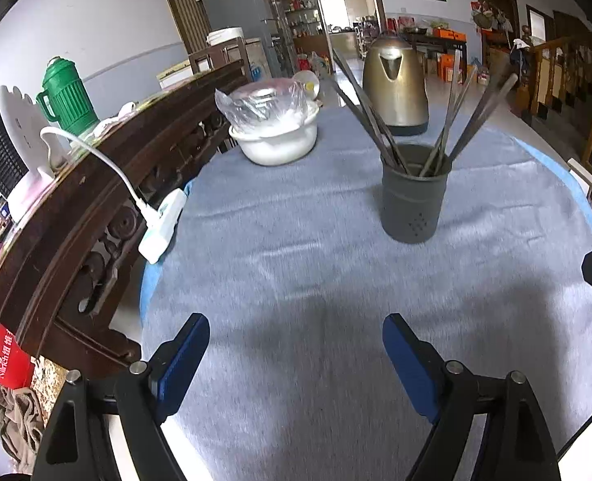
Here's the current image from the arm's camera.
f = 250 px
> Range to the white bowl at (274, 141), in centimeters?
41.1 cm
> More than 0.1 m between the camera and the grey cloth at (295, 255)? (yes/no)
yes
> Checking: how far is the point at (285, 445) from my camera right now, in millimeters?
165 mm
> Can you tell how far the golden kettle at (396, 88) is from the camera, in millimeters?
396 mm
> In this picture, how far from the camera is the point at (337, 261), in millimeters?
291 mm
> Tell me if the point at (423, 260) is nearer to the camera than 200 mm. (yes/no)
no
